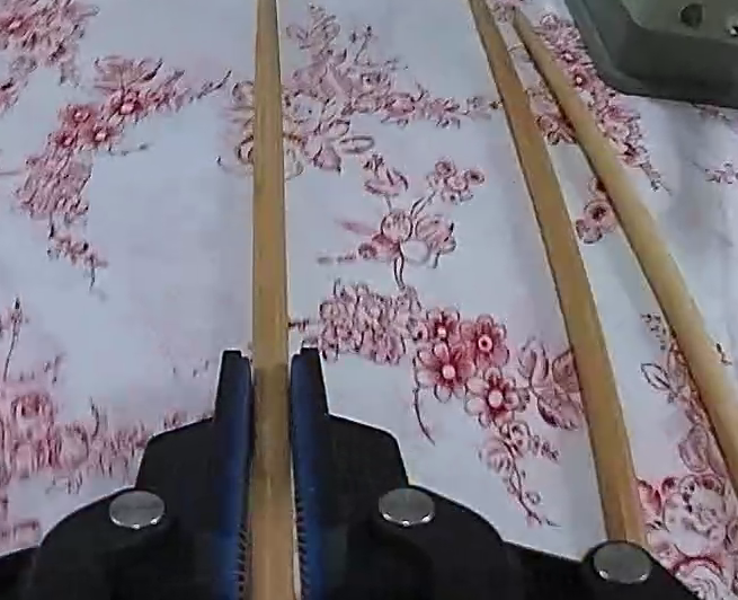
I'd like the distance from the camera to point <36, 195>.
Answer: ~144 millimeters
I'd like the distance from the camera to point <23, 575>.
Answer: ~68 millimeters
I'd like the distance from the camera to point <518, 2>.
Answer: ~212 millimeters
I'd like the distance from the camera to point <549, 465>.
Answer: ~132 millimeters
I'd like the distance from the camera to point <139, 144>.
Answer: ~156 millimeters
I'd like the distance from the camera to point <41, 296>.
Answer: ~132 millimeters
